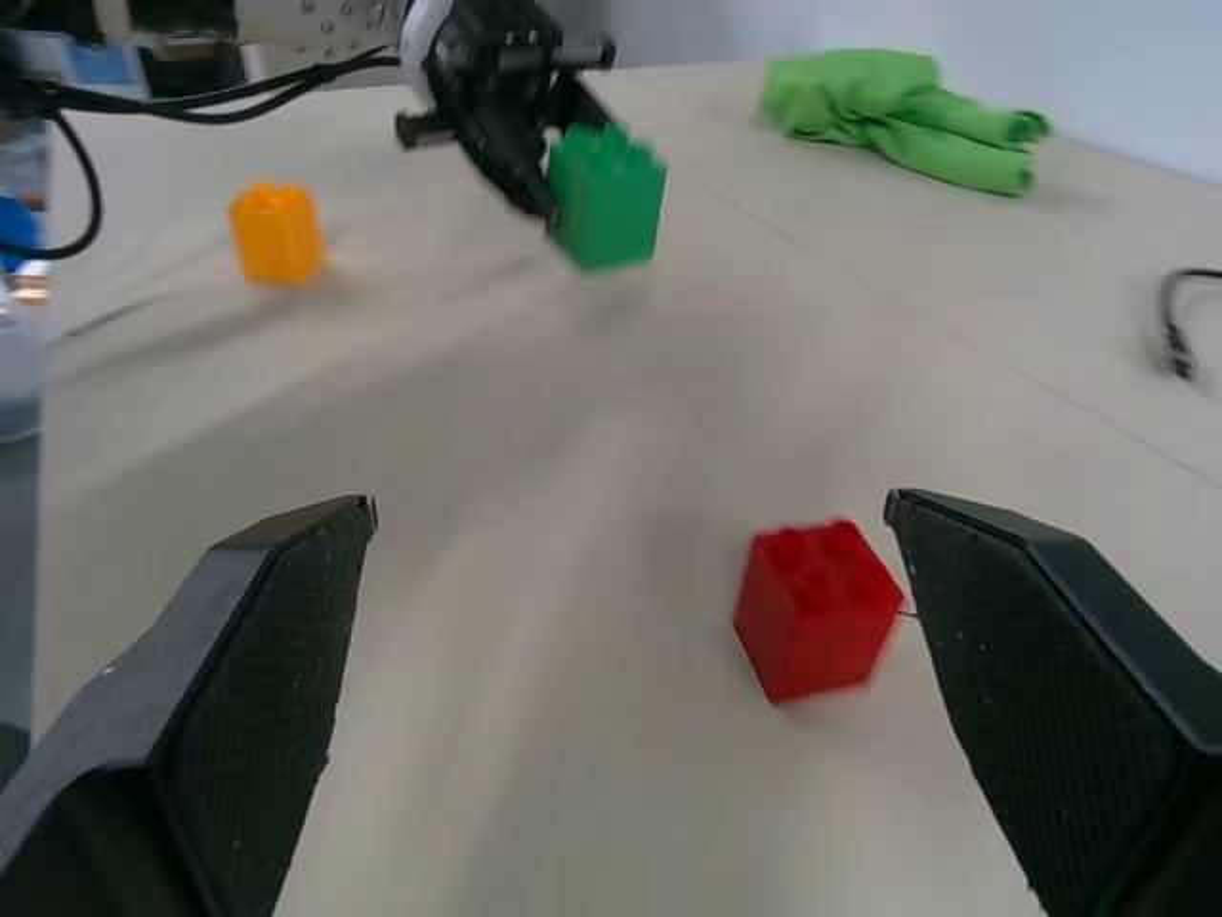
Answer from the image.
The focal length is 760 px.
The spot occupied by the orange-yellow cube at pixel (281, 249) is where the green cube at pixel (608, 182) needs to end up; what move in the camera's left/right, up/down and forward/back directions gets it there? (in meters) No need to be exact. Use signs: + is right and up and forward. [-0.16, -0.01, +0.07]
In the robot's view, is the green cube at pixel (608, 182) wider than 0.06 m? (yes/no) no
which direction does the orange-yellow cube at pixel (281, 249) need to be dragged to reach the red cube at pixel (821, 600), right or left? right
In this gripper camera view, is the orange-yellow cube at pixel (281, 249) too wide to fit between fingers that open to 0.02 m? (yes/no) yes
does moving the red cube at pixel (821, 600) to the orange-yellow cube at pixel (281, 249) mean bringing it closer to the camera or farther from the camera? farther
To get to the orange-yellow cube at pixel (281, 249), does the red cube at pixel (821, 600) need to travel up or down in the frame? up
